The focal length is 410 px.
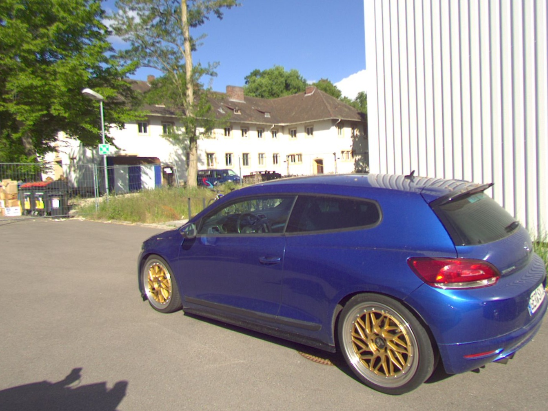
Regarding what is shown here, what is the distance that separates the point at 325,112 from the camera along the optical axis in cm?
4991

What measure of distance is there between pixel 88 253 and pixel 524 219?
6.94 meters

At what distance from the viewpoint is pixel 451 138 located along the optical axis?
6.83m

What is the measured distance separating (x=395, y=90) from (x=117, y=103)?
19.5 meters

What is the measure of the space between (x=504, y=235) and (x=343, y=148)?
49.8m

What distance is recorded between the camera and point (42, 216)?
16.5 meters

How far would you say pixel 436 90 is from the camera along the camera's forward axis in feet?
22.8

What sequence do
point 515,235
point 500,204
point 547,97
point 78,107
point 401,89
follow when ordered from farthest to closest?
point 78,107 → point 401,89 → point 547,97 → point 500,204 → point 515,235

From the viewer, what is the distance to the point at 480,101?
6461 millimetres

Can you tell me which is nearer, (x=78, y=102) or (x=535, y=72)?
(x=535, y=72)

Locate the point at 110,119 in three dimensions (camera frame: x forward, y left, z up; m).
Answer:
(20.71, 8.43, 4.31)

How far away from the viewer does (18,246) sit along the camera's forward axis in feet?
27.4

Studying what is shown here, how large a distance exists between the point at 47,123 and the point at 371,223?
80.8ft

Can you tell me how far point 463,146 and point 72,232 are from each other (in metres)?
9.31

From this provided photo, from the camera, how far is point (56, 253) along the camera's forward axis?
746cm

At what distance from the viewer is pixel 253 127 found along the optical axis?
5054 centimetres

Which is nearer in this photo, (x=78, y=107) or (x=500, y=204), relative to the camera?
(x=500, y=204)

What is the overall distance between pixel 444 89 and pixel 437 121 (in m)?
0.53

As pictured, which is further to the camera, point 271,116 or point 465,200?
point 271,116

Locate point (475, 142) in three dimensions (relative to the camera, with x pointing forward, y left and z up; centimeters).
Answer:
(661, -325, 99)

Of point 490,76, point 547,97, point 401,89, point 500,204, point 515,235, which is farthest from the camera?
point 401,89

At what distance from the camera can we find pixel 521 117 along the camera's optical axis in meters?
6.10

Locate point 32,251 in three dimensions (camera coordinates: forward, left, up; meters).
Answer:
(7.66, 4.59, -0.84)
